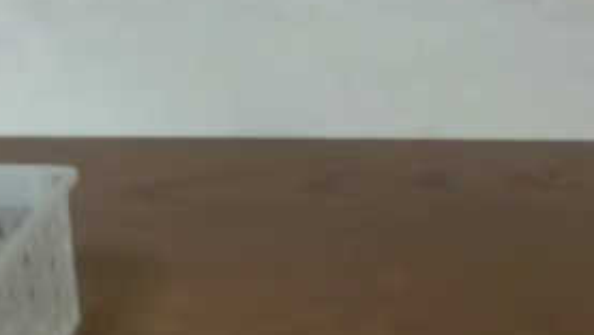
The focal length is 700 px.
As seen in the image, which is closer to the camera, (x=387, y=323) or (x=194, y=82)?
(x=387, y=323)

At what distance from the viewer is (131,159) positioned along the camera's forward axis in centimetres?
59.3

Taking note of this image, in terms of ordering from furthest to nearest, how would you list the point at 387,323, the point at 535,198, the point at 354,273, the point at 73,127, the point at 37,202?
the point at 73,127, the point at 535,198, the point at 354,273, the point at 387,323, the point at 37,202

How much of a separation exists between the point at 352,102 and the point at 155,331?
0.979ft

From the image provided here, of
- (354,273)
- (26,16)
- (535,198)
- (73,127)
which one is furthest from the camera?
(73,127)

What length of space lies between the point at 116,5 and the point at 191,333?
12.19 inches

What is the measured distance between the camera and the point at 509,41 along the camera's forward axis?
585 millimetres

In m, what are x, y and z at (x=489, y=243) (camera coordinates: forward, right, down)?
(0.468, 0.132, 0.052)

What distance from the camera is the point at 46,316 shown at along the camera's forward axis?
33.8cm

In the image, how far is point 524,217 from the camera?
1.644 ft

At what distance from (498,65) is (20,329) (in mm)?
439

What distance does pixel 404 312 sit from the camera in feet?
1.317

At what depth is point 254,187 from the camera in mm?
547

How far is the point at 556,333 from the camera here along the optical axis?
381 mm

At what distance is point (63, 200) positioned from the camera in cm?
35.1

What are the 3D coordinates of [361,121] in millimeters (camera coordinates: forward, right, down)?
(621, 57, -39)

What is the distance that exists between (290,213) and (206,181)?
0.085 meters

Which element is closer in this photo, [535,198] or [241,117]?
[535,198]

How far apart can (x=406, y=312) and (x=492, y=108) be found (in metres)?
0.271

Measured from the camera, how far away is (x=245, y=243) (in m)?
0.471

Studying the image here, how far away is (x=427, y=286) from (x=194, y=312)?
0.143 meters

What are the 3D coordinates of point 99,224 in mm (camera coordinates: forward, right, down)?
(496, -139, 41)

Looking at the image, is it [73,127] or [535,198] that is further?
[73,127]
